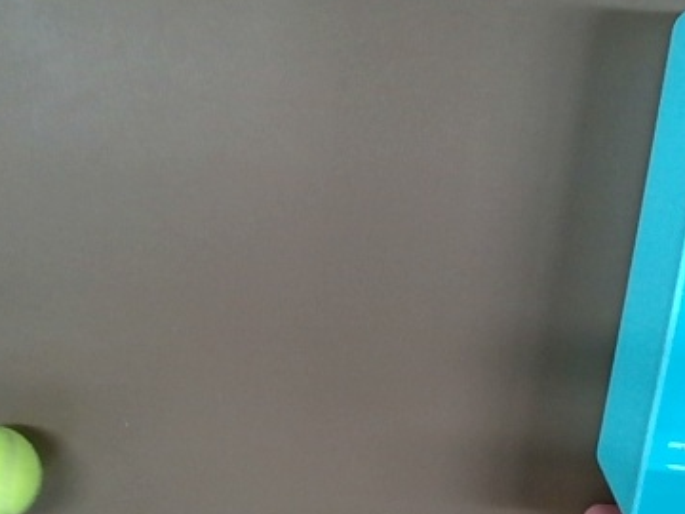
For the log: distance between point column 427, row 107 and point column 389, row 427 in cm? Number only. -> 21.1
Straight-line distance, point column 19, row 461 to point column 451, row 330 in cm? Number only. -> 29.2
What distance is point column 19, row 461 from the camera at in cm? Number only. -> 47.1
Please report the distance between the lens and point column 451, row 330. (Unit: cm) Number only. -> 48.4
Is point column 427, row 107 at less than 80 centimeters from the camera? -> Yes
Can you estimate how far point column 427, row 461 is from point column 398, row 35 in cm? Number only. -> 27.9
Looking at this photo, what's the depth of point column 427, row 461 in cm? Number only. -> 49.4
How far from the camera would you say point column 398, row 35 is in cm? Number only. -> 46.6
